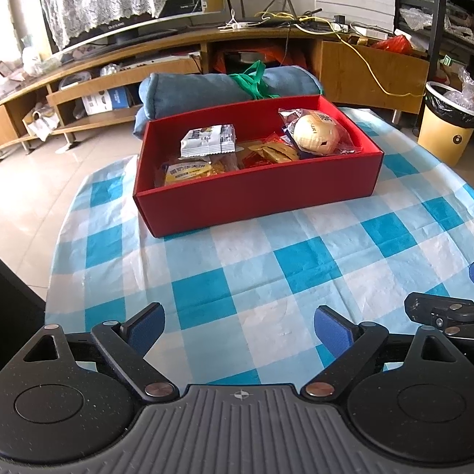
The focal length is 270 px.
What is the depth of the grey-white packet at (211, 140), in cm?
28.4
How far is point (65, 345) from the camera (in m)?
0.072
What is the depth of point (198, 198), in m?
0.280
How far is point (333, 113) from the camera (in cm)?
35.8
